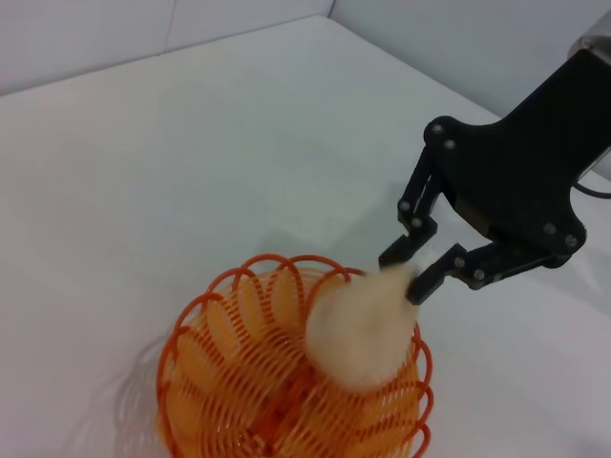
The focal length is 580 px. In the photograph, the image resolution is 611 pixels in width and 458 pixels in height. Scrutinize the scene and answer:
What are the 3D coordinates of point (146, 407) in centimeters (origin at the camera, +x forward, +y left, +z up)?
(30.3, 7.9, -9.1)

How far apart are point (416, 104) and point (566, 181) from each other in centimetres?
52.9

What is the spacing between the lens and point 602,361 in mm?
486

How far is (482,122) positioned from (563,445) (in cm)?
49.6

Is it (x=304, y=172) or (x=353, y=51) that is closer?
(x=304, y=172)

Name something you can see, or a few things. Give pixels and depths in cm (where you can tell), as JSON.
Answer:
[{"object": "pastry", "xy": [359, 329]}, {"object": "basket", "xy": [220, 363], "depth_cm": 31.2}]

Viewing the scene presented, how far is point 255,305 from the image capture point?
0.34 meters

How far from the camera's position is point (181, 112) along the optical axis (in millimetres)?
522

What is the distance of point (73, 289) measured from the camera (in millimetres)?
339

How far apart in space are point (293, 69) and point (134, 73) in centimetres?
21.3

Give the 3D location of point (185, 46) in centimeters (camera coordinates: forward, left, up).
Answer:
(61.0, 11.8, 19.3)

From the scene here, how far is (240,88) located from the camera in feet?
1.97

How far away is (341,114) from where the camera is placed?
0.64m

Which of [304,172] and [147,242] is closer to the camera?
[147,242]

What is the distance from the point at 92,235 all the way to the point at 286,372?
155 millimetres

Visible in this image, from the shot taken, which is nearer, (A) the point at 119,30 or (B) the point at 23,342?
(B) the point at 23,342

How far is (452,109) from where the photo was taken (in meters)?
0.79

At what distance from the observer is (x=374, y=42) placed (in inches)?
34.34
